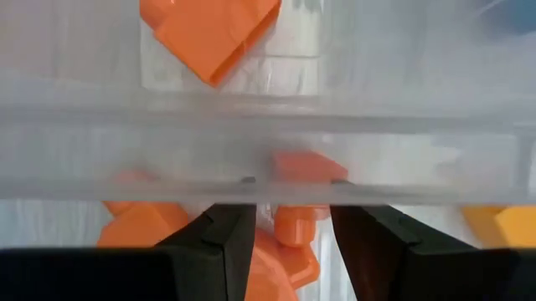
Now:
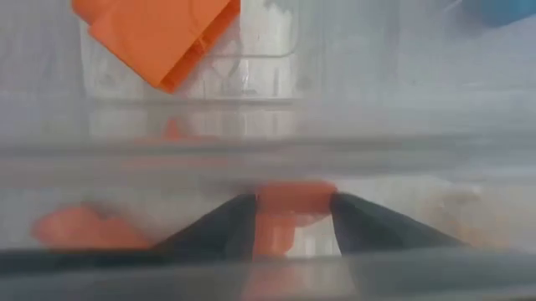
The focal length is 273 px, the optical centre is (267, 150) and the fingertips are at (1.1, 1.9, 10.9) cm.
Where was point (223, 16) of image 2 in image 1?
[265, 20]
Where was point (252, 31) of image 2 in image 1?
[287, 33]
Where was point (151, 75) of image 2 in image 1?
[202, 73]
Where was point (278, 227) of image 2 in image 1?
[301, 219]
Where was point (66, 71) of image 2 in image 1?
[128, 67]
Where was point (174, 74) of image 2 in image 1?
[220, 72]
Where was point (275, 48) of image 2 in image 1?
[308, 50]
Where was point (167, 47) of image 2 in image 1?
[216, 49]
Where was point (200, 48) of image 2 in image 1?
[242, 48]
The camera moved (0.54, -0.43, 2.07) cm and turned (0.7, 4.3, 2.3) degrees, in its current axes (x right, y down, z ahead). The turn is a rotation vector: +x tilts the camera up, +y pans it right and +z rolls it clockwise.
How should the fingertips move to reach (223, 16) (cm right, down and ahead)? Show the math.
Match in image 1: (265, 20)
Lens distortion: small
With the camera's turn undone = (265, 20) rotated by (-0.7, -4.3, -2.3) degrees = (239, 24)
Shift in x = 239 - 223 = 16 px
Pixels from centre = 239 - 267 = -28 px
Depth = (focal length * move right - pixels from centre * move ahead) / shift = (273 * 0.54 - (-28) * 2.07) / 16 = (147.42 - (-57.96)) / 16 = 205.38 / 16 = 12.8 cm
Right of the camera = (x - centre x) * depth / focal length = (223 - 267) * 12.8 / 273 = -2.1 cm
Down from the camera = (y - centre y) * depth / focal length = (16 - 150) * 12.8 / 273 = -6.3 cm
From the fingertips = (right, down, depth) - fingertips = (-2.1, -6.3, 12.8) - (1.1, 1.9, 10.9) = (-3.2, -8.2, 1.9) cm
Between the fingers? no
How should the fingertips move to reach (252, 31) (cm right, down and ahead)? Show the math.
Match in image 1: (287, 33)
Lens distortion: small
With the camera's turn undone = (287, 33) rotated by (-0.7, -4.3, -2.3) degrees = (262, 37)
Shift in x = 262 - 252 = 10 px
Pixels from centre = 262 - 267 = -5 px
Depth = (focal length * move right - pixels from centre * move ahead) / shift = (273 * 0.54 - (-5) * 2.07) / 10 = (147.42 - (-10.35)) / 10 = 157.77 / 10 = 15.8 cm
Right of the camera = (x - centre x) * depth / focal length = (252 - 267) * 15.8 / 273 = -0.9 cm
Down from the camera = (y - centre y) * depth / focal length = (31 - 150) * 15.8 / 273 = -6.9 cm
From the fingertips = (right, down, depth) - fingertips = (-0.9, -6.9, 15.8) - (1.1, 1.9, 10.9) = (-2.0, -8.8, 4.9) cm
Between the fingers? no
